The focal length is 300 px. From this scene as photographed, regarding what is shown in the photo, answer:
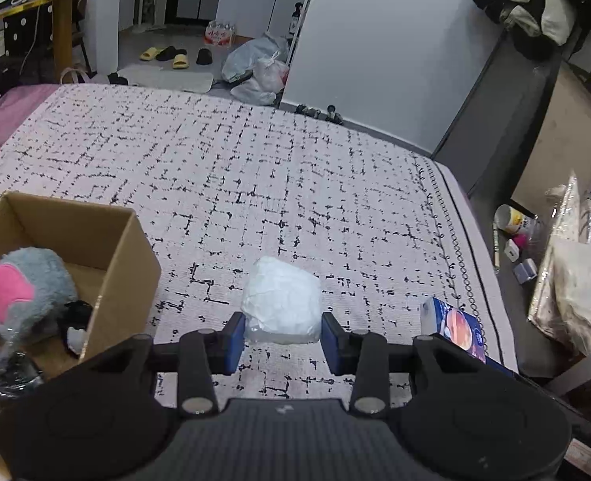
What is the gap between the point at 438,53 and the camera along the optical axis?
107.8cm

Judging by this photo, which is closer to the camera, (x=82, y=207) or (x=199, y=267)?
(x=82, y=207)

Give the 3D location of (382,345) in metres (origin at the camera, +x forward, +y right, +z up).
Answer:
(0.091, 0.029, -0.035)

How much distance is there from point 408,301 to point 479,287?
14.3 centimetres

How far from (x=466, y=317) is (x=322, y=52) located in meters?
1.353

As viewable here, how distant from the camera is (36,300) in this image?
14.1 centimetres

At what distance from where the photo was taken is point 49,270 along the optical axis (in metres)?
0.160

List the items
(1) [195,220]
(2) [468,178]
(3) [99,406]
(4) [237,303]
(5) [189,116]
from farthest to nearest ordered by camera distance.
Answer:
(2) [468,178] > (5) [189,116] > (1) [195,220] > (4) [237,303] > (3) [99,406]

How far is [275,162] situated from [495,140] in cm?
105.6

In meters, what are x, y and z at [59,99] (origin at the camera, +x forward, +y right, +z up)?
(0.416, -0.493, 0.304)

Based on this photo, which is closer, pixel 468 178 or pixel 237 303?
pixel 237 303

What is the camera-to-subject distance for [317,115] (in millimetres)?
1343

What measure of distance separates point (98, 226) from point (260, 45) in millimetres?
1572

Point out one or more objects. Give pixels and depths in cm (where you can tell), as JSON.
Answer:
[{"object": "white crinkled soft packet", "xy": [282, 299], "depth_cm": 14.2}, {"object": "open cardboard box", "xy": [101, 237], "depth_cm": 19.5}, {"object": "patterned bed cover", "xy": [247, 191], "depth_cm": 37.3}, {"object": "grey plush toy", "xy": [25, 288]}]

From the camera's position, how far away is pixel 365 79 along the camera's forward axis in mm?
1261

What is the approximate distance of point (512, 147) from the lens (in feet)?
1.693

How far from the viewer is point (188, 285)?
27.1 centimetres

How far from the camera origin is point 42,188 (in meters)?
0.287
